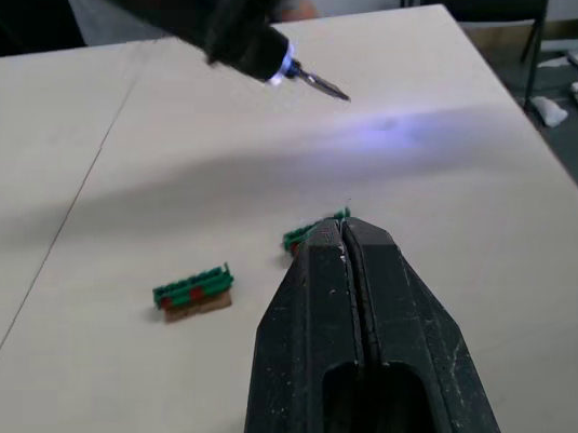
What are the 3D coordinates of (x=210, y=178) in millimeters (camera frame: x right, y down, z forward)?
(-64, -31, 344)

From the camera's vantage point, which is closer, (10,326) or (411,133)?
(10,326)

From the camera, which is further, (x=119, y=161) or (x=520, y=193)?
(x=119, y=161)

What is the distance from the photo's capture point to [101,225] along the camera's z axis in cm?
32.5

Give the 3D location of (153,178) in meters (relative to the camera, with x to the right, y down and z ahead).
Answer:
(-0.113, -0.032, 0.355)

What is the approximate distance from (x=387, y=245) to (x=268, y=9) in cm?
19.5

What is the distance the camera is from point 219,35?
22.7 cm

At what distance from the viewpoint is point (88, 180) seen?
368 millimetres

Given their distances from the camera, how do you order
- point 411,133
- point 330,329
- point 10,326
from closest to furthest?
point 330,329 < point 10,326 < point 411,133

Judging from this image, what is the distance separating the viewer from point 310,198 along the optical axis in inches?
12.29

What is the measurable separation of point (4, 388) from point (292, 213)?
0.20 metres

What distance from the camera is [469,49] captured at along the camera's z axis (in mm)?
442

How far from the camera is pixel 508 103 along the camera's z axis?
364 millimetres

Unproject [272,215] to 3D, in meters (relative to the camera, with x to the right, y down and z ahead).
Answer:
(-0.012, -0.001, 0.305)

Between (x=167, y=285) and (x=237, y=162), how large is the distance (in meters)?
0.13

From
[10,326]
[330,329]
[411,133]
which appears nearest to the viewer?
[330,329]

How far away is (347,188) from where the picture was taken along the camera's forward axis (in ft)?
1.03

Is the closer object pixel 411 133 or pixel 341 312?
pixel 341 312

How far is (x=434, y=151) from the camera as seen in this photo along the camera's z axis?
330mm

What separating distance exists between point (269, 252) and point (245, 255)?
0.053ft

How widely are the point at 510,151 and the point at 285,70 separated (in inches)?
7.27

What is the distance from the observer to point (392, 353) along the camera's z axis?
0.06 m

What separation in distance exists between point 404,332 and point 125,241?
0.28 meters
